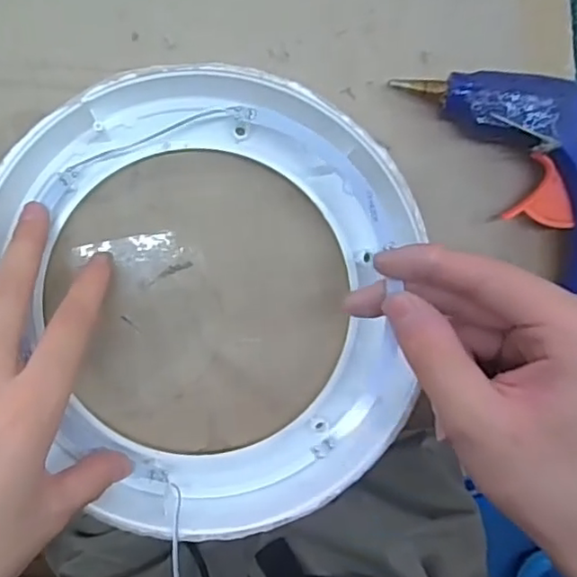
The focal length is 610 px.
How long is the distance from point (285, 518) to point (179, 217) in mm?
155

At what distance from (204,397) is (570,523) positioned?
0.164m

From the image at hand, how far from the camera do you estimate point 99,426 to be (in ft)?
0.981

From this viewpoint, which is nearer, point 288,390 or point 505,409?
point 505,409

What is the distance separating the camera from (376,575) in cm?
43.2

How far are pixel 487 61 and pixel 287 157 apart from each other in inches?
4.30

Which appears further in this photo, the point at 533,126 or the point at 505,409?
the point at 533,126

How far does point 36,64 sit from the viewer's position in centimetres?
28.9

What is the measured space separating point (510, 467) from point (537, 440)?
16 mm

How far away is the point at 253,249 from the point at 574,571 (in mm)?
188

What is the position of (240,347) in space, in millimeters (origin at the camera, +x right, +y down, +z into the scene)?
(-28, 31, 312)

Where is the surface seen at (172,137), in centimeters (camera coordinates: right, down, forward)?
(-5.9, -7.3, 29.2)

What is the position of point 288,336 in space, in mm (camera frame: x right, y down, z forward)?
(-4, 25, 314)

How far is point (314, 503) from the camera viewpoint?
0.950 ft

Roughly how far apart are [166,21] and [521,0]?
0.172 m

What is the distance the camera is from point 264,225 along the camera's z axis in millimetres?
308

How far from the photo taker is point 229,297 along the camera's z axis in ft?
1.019

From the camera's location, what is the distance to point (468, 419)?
246 millimetres

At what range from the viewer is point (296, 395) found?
315mm

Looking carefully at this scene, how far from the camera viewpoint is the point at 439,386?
9.82 inches
